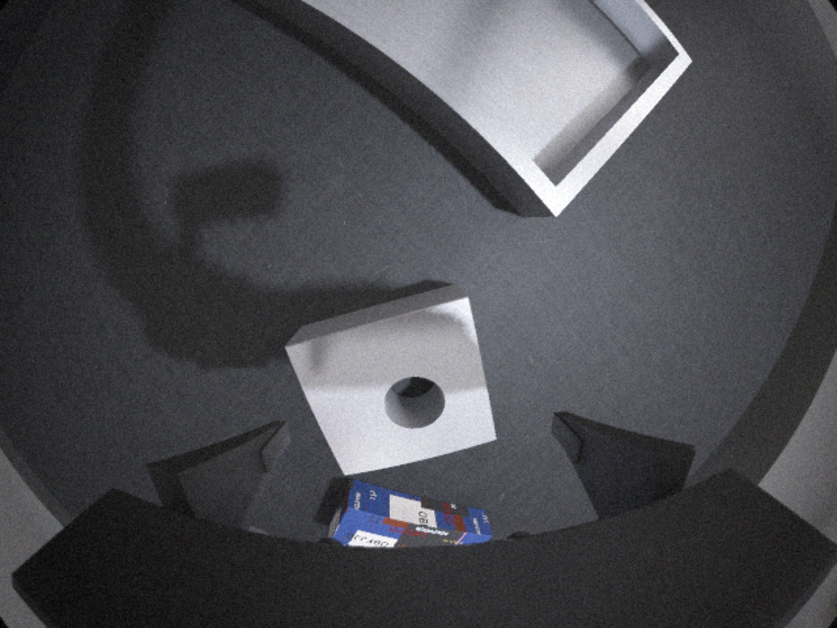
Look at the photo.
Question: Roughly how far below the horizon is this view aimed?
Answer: 74°

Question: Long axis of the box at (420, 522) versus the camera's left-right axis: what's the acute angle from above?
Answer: 24°

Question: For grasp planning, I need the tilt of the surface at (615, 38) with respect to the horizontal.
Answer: 0°

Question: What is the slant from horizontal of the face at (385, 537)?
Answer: 0°

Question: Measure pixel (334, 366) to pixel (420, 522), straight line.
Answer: 5 inches

